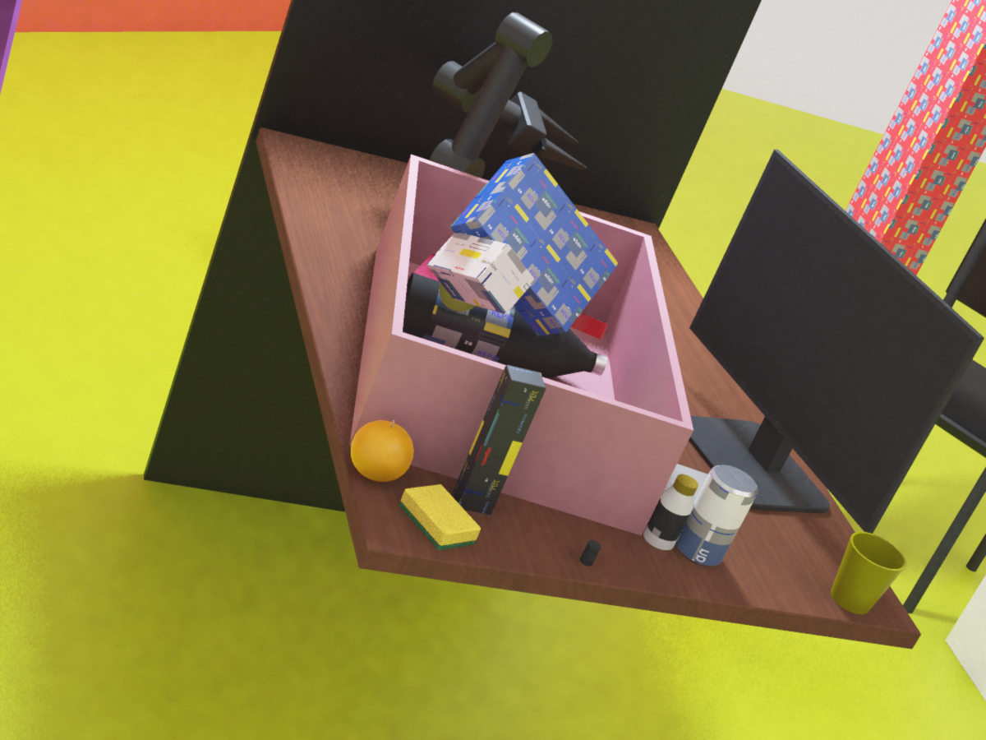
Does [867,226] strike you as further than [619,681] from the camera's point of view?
Yes

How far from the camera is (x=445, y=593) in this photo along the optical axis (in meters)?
3.24

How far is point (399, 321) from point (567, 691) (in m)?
1.29

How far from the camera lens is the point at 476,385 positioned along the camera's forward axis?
2037 millimetres

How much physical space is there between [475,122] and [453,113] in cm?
39.0

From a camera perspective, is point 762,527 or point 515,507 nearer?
point 515,507

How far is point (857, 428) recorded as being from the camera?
2.23 meters

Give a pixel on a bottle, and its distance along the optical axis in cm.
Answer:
(671,513), 210.8 cm

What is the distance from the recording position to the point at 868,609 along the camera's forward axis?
2173 mm

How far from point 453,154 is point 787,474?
0.71 m

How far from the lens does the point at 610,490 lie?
211.2 centimetres

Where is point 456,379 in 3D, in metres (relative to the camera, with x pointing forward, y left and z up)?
(2.033, 0.045, -0.012)

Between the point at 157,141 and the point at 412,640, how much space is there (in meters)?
2.04

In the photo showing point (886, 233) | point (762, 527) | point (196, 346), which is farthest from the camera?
point (886, 233)

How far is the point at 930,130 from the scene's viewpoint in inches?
131.69

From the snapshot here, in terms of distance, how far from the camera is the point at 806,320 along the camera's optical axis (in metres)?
2.34

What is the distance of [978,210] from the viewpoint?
6935mm

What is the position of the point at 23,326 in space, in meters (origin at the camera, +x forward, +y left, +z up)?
(3.521, 1.006, 0.092)
